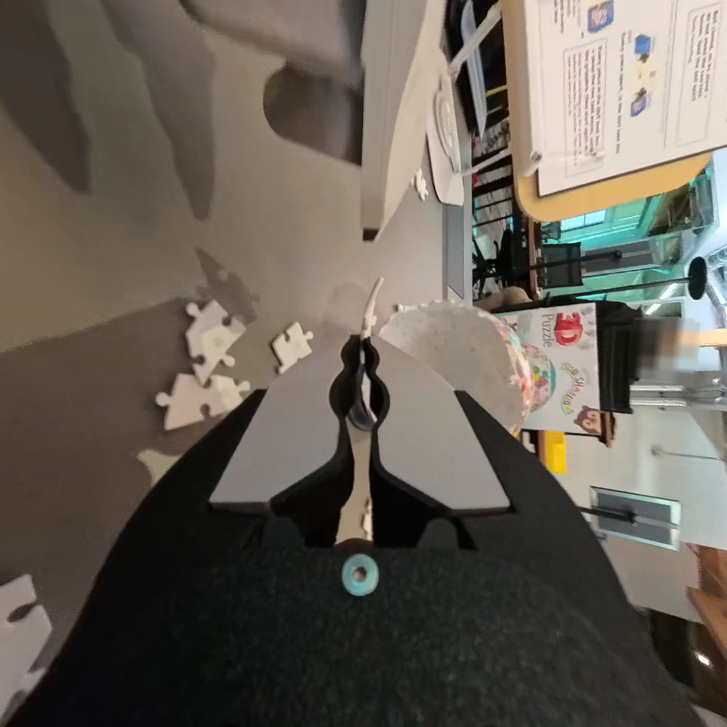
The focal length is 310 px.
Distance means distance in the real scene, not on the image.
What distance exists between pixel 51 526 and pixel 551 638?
15.1 cm

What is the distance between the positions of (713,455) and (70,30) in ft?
24.569

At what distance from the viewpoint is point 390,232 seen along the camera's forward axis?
32.9 centimetres

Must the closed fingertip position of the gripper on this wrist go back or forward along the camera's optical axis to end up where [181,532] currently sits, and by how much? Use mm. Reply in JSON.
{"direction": "back", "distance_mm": 85}

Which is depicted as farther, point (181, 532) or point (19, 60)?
point (19, 60)

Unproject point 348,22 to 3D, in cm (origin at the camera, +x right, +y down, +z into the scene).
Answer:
(-0.3, -7.3, 6.5)

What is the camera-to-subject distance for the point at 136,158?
0.132 metres

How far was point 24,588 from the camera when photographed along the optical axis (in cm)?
10.0

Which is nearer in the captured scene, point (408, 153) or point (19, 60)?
point (408, 153)

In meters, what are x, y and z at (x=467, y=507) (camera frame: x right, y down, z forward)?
(0.022, 0.030, 0.063)

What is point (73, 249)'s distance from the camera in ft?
0.374

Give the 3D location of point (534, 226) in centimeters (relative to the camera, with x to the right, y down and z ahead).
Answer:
(116.6, -93.8, 208.5)

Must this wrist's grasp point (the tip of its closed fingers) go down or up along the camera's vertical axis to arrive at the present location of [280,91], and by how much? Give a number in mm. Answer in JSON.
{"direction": "up", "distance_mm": 98}

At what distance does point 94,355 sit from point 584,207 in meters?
0.522

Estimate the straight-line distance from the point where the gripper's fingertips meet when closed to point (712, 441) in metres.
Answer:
7.344

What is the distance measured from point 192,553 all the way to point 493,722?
0.051 metres

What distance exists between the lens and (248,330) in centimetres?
17.7

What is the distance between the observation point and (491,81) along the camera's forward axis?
3.709ft

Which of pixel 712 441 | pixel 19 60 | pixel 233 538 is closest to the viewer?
pixel 233 538

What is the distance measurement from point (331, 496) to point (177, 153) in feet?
0.569

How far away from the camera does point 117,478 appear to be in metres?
0.123

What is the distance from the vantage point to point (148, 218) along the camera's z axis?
0.445ft

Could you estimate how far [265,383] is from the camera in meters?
0.185

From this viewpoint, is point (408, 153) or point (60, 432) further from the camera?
point (60, 432)

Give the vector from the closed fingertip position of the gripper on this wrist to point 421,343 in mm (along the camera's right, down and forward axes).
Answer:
(49, -7, 115)

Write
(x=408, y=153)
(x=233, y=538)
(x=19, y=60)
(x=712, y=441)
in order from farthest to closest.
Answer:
(x=712, y=441) → (x=19, y=60) → (x=408, y=153) → (x=233, y=538)

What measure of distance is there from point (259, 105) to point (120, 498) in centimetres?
22.6
